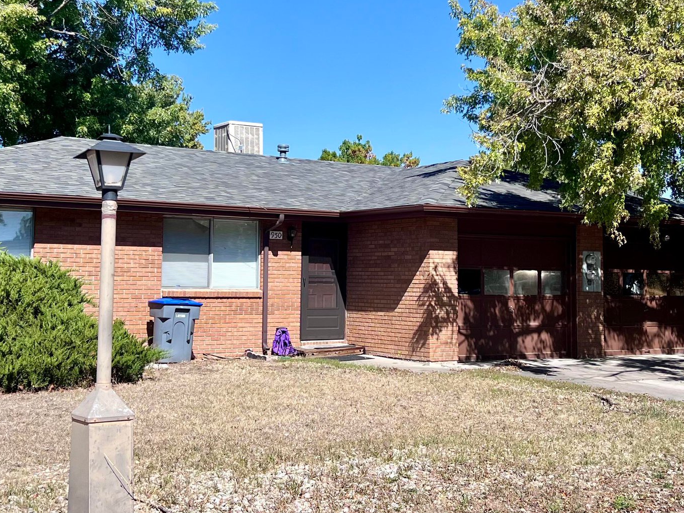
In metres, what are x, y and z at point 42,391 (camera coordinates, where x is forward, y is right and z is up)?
(12.80, -4.17, -1.86)

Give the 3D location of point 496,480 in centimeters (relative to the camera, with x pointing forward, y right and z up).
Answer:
(729, 128, -185)

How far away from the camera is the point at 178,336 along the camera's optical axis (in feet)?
53.7

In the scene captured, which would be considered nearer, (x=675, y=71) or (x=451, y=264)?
(x=675, y=71)

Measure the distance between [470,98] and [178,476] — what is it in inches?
658

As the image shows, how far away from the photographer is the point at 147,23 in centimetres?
2709

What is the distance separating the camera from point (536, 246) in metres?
18.1

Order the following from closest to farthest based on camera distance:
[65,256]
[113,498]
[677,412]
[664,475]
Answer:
1. [113,498]
2. [664,475]
3. [677,412]
4. [65,256]

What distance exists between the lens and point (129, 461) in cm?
563

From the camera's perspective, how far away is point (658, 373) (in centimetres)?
1564

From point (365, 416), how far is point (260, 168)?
36.6ft

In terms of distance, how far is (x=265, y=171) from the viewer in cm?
2041

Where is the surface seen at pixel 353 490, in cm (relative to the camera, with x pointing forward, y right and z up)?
(702, 10, -183)

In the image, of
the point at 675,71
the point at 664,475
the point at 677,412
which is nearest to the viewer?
the point at 664,475

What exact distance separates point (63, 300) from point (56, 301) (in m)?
0.10

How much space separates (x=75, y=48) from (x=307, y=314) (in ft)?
43.8

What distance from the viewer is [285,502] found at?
22.1ft

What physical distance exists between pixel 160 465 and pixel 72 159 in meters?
10.9

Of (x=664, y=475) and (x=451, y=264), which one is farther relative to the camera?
(x=451, y=264)

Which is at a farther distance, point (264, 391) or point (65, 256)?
point (65, 256)

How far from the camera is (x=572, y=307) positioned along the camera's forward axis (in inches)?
727

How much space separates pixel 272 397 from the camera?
11976mm

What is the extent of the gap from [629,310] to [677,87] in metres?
7.16
